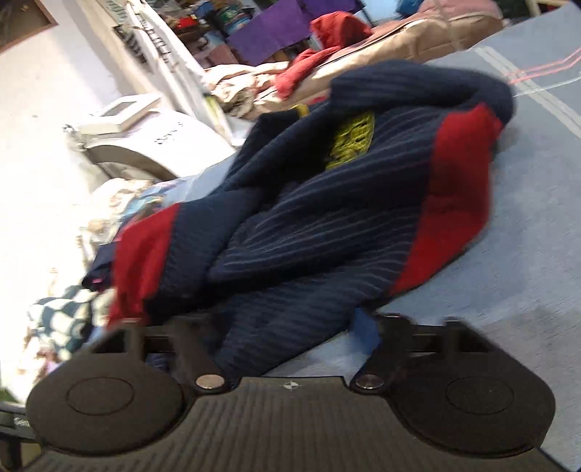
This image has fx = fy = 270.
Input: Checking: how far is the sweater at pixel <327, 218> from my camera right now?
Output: approximately 0.129 m
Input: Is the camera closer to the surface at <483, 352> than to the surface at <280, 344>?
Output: yep
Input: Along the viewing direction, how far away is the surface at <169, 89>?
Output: approximately 1.007 m
